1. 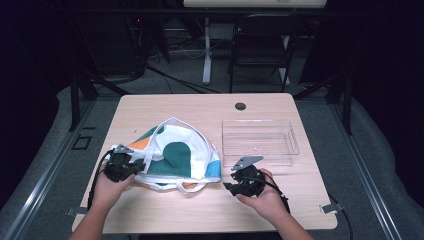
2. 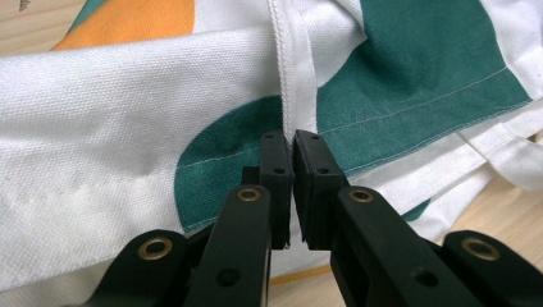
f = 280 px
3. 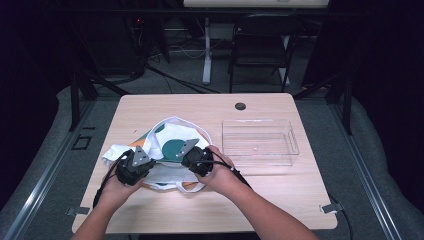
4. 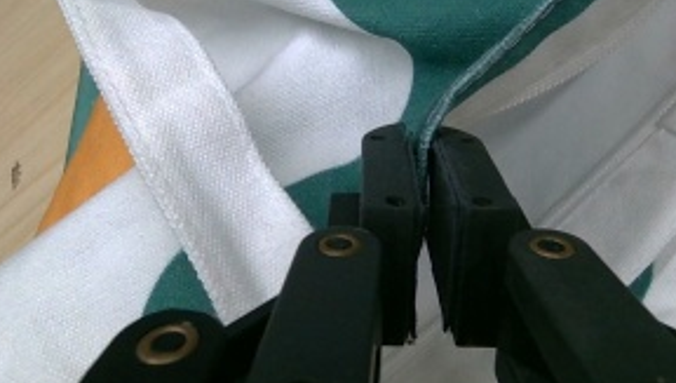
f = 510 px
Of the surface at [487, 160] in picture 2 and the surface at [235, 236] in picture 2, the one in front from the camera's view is the surface at [235, 236] in picture 2.
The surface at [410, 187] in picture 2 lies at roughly 142 mm from the camera.
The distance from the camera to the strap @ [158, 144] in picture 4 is 113 mm.
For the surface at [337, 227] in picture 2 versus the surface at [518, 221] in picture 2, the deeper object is the surface at [518, 221] in picture 2.
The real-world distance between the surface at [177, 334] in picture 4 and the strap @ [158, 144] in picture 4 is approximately 58 mm.
